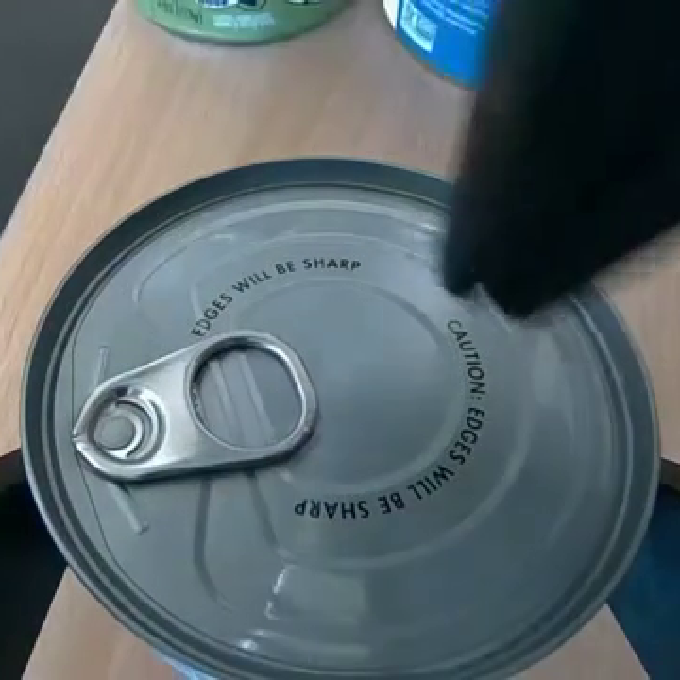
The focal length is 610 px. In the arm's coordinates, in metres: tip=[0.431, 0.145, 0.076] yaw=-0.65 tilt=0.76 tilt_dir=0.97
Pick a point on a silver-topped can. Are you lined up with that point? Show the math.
Silver-topped can: pixel (339, 480)
Going straight down, the gripper lands at: (324, 452)
Gap right in the image ≈ 0.000 m
Gap up in the image ≈ -0.010 m
Image right, in the arm's axes = (cos(yaw), sin(yaw)) = (cos(-0.65), sin(-0.65)) = (0.796, -0.605)
Image up, in the arm's axes = (-sin(yaw), cos(yaw)) = (0.605, 0.796)
Move = gap right × image right + gap up × image up = 0.000 × (0.796, -0.605) + (-0.010) × (0.605, 0.796) = (-0.006, -0.008) m
Target = tip + move = (0.431, 0.145) + (-0.006, -0.008) = (0.425, 0.137) m
Distance to move = √((-0.006)² + (-0.008)²) = 0.010 m
Lined up (within 0.02 m)? 0.010 < 0.02, so yes
